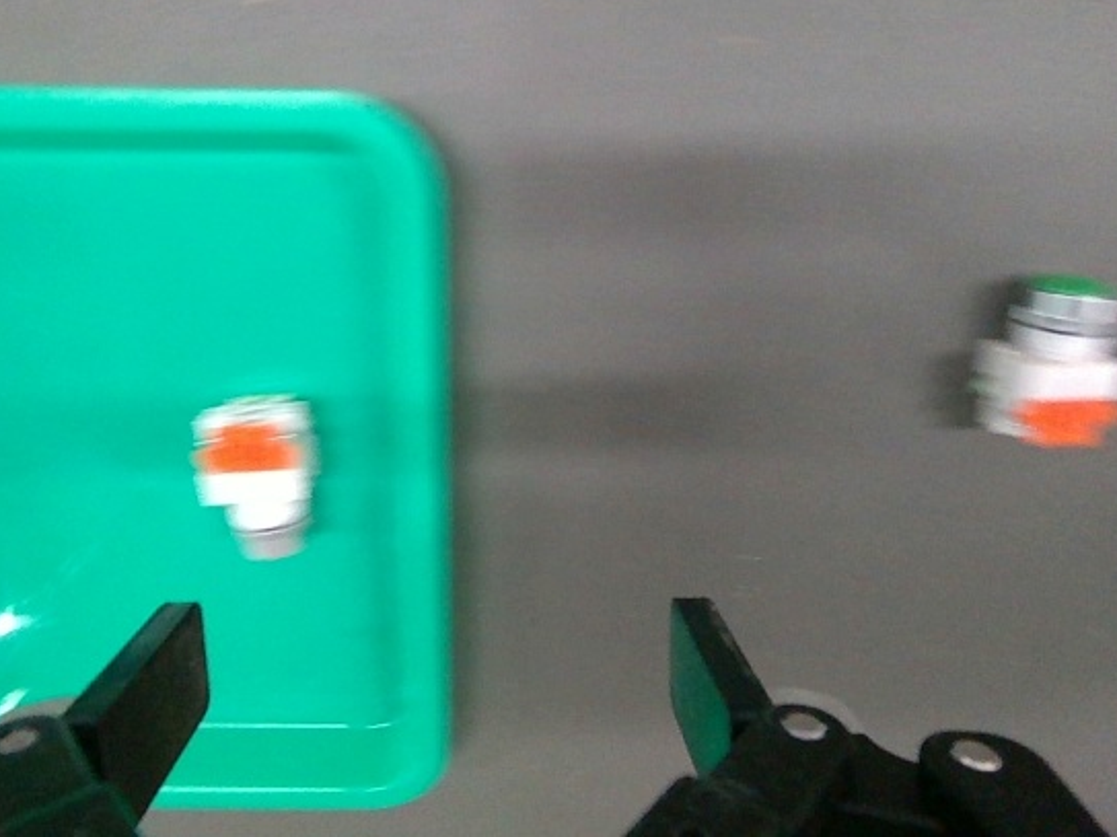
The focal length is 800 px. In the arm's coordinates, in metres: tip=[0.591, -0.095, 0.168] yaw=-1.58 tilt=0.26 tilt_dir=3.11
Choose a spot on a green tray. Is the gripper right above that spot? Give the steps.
Green tray: pixel (66, 270)
Where the gripper would land: (467, 362)
Offset right in the picture ~ -0.157 m
Offset up in the picture ~ 0.042 m
Picture right, in the arm's axes = (cos(yaw), sin(yaw)) = (cos(-1.58), sin(-1.58)) = (-0.009, -1.000)
Picture up, in the arm's axes = (-sin(yaw), cos(yaw)) = (1.000, -0.009)
Move = offset right * picture right + offset up * picture up = -0.157 * (-0.009, -1.000) + 0.042 * (1.000, -0.009) = (0.043, 0.157) m
Target = tip + move = (0.591, -0.095) + (0.043, 0.157) = (0.634, 0.062) m
Distance to move = sqrt(0.043**2 + 0.157**2) = 0.163 m
Lined up (within 0.02 m)? 0.163 >= 0.02, so no
